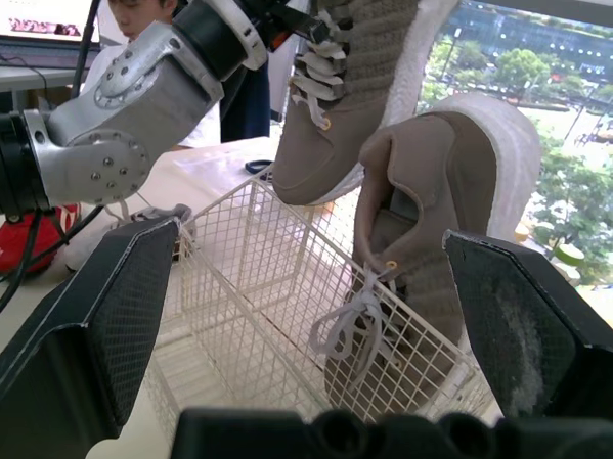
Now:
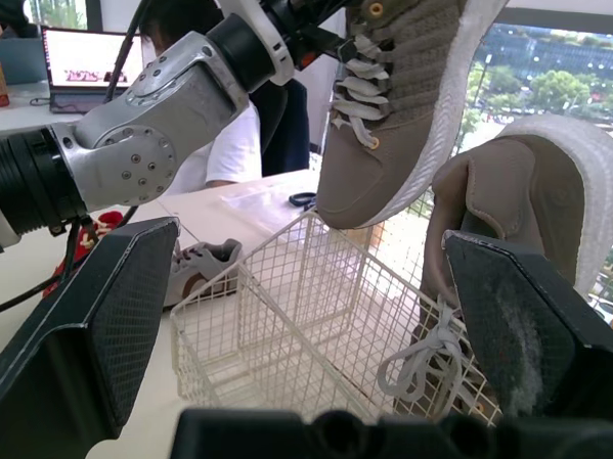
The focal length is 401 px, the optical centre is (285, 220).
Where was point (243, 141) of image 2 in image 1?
hidden
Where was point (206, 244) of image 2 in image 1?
[155, 209]
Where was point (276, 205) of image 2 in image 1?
[232, 172]
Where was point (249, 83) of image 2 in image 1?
moved
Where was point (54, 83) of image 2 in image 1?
out of view
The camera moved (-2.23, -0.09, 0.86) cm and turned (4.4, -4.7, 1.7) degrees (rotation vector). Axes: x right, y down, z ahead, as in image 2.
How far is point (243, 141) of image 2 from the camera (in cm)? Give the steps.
In image 1: hidden, so can't triangulate
Estimated depth: about 90.9 cm
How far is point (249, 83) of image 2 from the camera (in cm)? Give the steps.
In image 1: it moved, so can't triangulate
Estimated depth: about 24.0 cm
